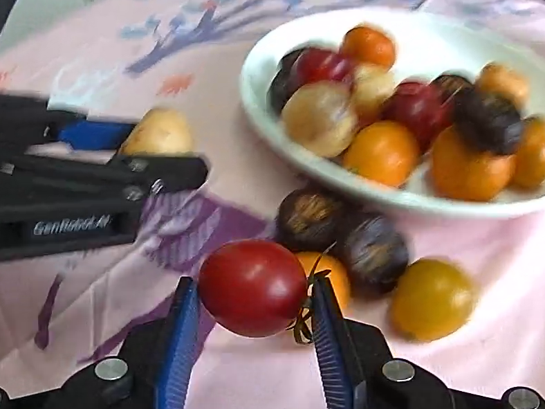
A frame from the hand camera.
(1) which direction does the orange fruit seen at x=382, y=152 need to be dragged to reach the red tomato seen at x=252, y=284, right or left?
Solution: left
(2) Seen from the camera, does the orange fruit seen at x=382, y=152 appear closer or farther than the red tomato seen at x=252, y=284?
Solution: farther
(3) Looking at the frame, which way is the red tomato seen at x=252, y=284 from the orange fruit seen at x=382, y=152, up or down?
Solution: down
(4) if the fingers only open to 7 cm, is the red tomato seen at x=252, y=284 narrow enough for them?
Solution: yep
